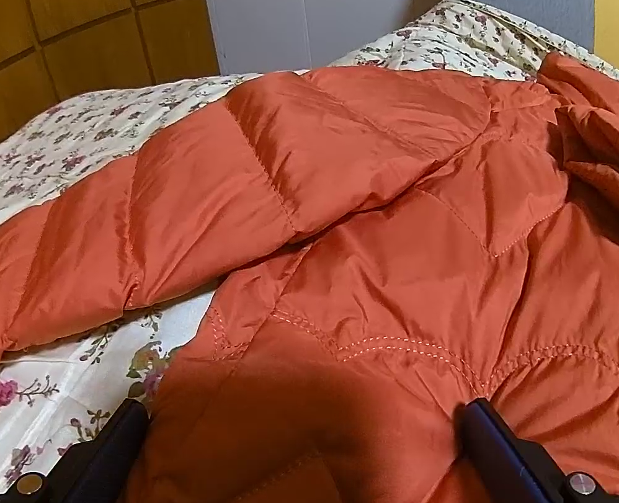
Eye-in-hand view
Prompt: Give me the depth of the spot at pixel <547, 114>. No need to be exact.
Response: Estimated at 22 cm.

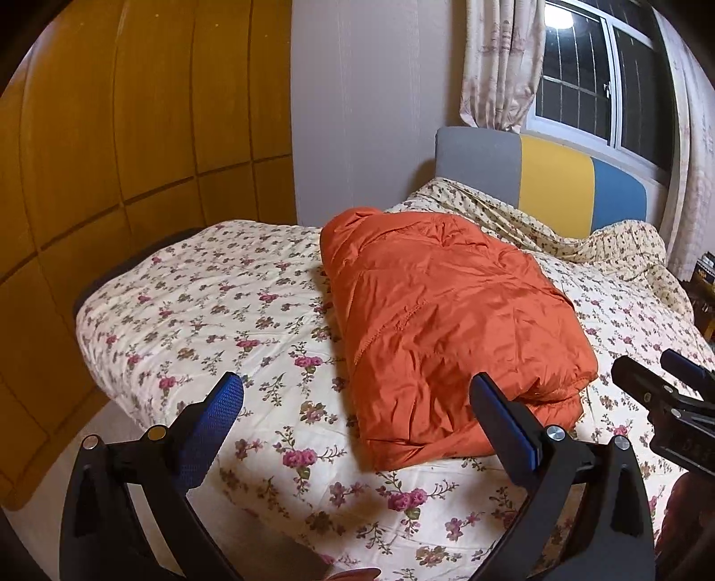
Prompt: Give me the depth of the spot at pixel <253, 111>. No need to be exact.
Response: Estimated at 115 cm.

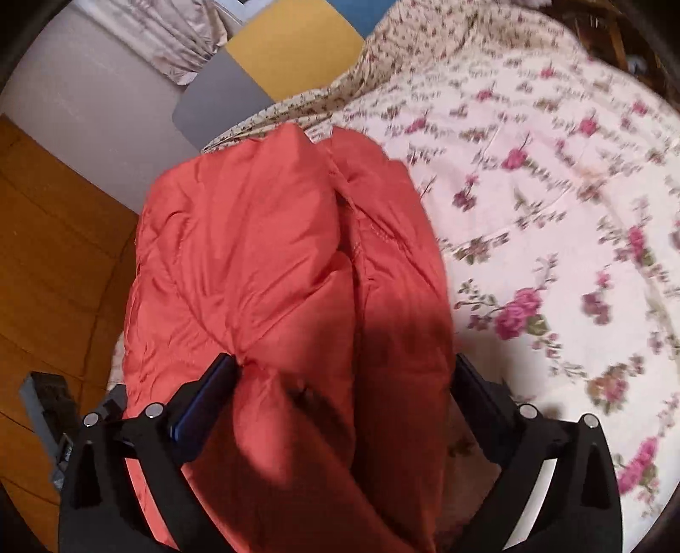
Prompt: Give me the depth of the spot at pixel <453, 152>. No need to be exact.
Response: Estimated at 19 cm.

